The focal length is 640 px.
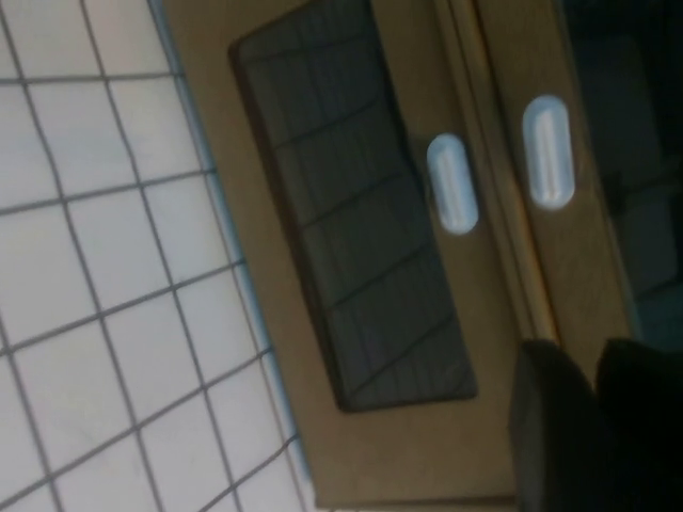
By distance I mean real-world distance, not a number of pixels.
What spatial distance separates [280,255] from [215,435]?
9.4 cm

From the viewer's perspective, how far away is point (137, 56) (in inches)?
12.80

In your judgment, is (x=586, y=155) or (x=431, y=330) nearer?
(x=586, y=155)

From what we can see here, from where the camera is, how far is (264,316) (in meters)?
0.34

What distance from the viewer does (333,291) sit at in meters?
0.31

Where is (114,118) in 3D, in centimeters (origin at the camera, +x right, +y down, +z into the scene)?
(-10.3, -6.8, 30.7)

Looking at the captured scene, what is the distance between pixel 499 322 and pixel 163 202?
0.17 metres

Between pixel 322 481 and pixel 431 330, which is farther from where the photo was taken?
pixel 322 481

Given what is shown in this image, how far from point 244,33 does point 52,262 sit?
0.449 feet

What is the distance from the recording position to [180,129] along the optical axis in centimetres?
33.9

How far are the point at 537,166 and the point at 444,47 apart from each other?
6.0 centimetres

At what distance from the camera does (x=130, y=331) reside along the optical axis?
0.29m

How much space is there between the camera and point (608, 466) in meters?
0.07

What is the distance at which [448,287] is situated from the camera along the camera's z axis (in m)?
0.28

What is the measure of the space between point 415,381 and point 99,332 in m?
0.14

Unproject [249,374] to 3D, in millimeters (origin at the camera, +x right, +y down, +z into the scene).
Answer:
(-44, 60, 343)

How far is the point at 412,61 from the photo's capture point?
265 mm

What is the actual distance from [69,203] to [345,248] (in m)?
0.12

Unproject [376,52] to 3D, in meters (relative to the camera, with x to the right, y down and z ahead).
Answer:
(0.019, -0.090, 0.277)

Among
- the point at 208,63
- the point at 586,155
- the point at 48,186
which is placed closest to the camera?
the point at 586,155

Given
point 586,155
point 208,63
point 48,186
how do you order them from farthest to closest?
point 208,63
point 48,186
point 586,155

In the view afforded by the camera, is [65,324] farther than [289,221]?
No

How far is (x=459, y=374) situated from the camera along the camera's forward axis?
28.4 centimetres
